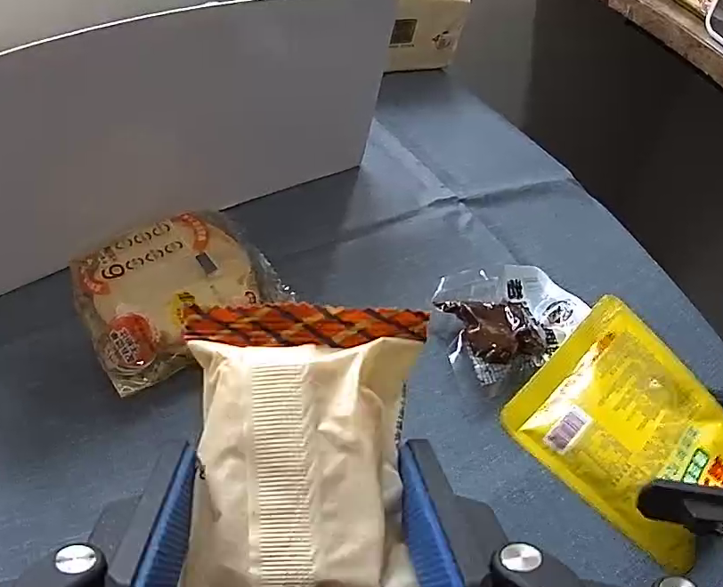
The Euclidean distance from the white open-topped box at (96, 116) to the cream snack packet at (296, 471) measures 17 cm.
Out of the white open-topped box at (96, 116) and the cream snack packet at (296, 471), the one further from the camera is the white open-topped box.
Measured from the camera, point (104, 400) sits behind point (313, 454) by 10 cm.
